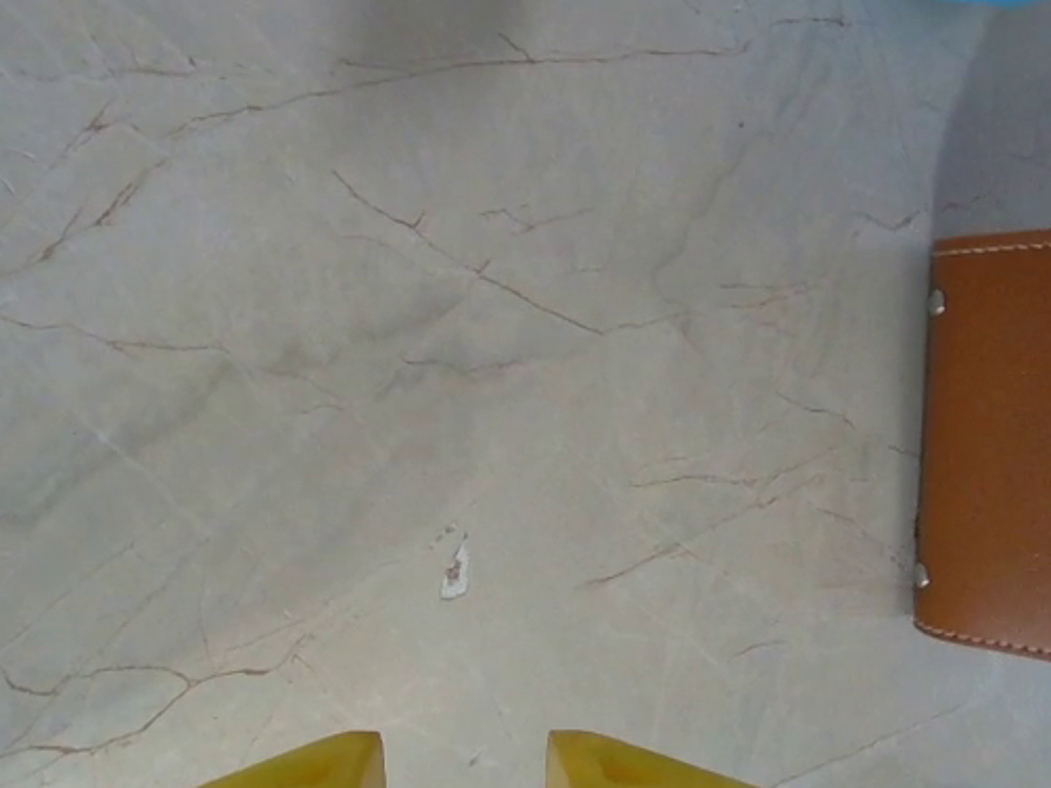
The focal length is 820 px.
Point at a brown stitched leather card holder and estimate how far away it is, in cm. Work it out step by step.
Pixel: (1029, 456)
Opposite edges: (1026, 233), (1026, 653)
Size in pixels = 653 - 233 = 420 px
True size: about 10.5 cm
Depth = focal length * true size / size in pixels = 820 * 10.5 / 420 = 20.5 cm
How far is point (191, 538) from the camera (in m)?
0.121
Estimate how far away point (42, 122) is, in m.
0.106
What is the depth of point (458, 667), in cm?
14.9
